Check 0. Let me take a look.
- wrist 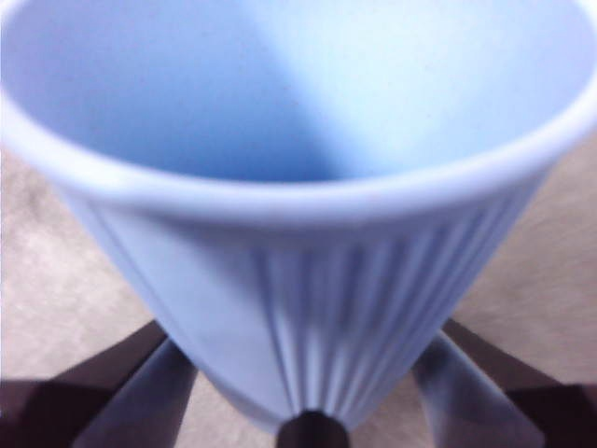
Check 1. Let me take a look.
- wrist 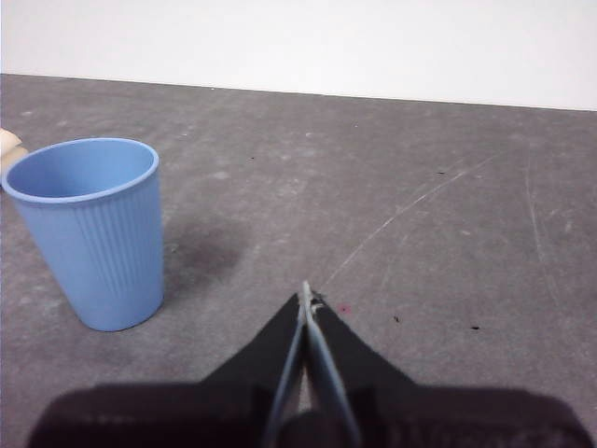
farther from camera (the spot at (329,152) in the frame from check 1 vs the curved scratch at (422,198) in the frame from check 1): the spot at (329,152) in the frame from check 1
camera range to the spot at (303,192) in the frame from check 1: 17.3 inches
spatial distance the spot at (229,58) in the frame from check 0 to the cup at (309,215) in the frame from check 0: 2.3 inches
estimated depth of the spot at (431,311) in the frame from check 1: 11.7 inches
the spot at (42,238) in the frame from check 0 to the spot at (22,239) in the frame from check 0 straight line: 0.6 inches
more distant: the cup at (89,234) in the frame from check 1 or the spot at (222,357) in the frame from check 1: the spot at (222,357) in the frame from check 1
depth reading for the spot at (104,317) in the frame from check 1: 10.4 inches
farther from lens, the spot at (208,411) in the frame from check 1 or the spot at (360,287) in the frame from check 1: the spot at (360,287) in the frame from check 1
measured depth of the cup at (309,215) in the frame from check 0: 2.5 inches
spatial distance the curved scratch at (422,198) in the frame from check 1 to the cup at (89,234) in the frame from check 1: 12.4 inches
